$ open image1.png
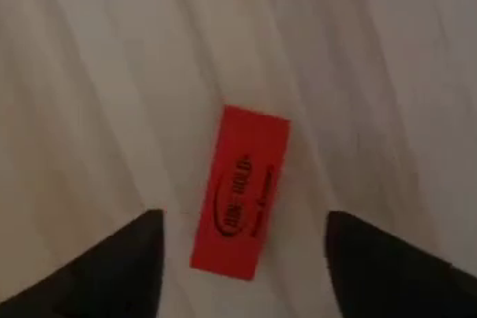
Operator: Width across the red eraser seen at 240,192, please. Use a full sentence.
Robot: The estimated width of the red eraser seen at 240,192 is 20 millimeters.
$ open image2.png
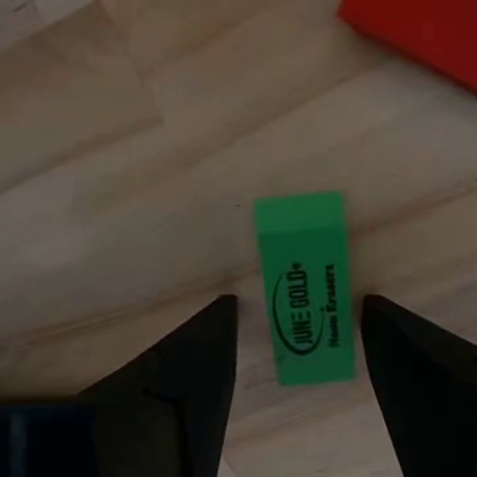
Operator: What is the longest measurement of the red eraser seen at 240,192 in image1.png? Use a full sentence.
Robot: The length of the red eraser seen at 240,192 in image1.png is about 49 millimeters.
